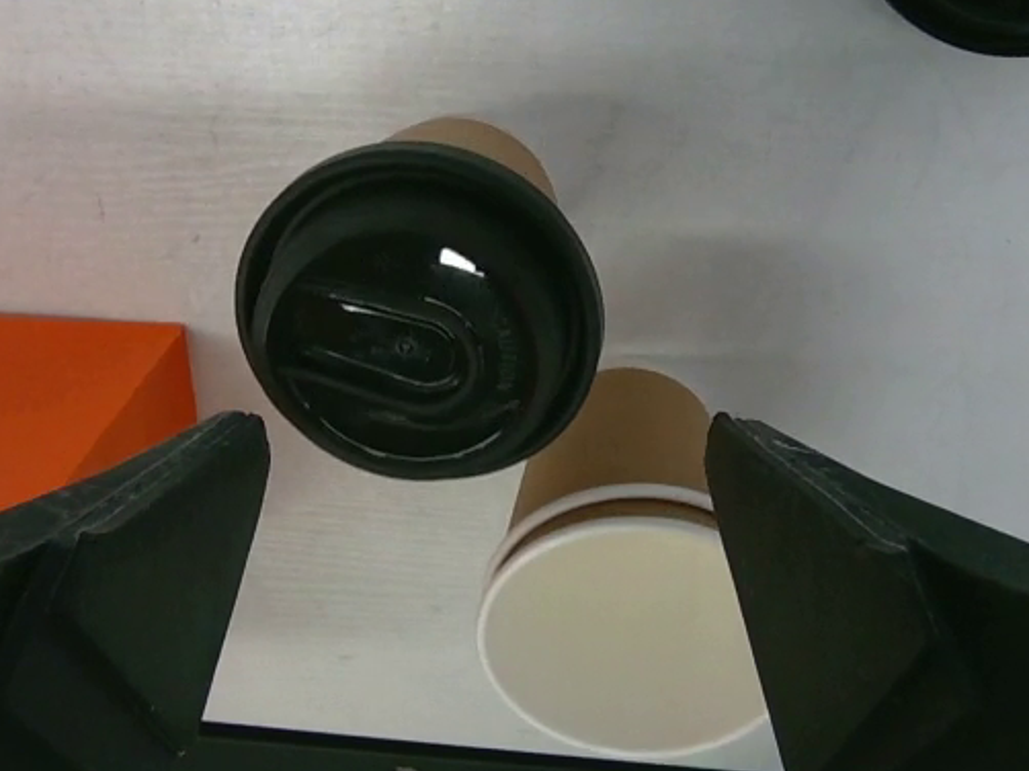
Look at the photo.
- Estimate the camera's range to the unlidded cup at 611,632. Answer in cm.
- 21.6 cm.
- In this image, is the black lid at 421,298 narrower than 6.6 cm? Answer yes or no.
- No.
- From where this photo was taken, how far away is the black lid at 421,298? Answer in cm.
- 17.8 cm.
